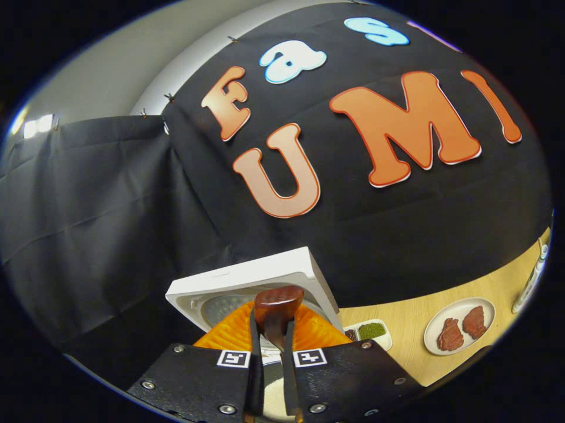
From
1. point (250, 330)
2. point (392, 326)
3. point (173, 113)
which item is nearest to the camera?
point (250, 330)

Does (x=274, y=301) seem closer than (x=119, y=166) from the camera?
Yes

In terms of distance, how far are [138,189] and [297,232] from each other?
0.71 meters

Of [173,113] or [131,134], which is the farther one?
[173,113]

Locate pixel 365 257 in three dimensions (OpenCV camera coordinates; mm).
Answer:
(267, 164, 539)

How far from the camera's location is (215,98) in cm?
60.7

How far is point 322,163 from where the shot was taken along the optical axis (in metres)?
0.51

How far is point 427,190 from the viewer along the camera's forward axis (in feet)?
1.26

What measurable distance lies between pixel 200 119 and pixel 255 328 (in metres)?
0.88

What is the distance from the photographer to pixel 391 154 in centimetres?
40.7

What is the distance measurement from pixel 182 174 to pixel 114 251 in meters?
0.54

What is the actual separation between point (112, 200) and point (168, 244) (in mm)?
342

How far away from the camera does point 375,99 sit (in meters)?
0.37

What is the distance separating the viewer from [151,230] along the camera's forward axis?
650mm

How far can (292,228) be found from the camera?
0.64 metres

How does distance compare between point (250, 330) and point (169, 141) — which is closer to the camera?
point (250, 330)

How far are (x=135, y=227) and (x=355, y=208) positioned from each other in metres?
0.82

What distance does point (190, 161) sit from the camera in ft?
2.63

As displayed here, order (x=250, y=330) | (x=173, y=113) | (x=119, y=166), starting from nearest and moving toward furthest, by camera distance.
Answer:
(x=250, y=330), (x=119, y=166), (x=173, y=113)

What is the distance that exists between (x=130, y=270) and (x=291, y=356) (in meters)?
0.80

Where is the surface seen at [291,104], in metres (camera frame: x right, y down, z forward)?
(0.034, -0.368, 0.486)

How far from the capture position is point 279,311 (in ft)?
0.32

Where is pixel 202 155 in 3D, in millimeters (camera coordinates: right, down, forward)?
(-353, -284, 747)
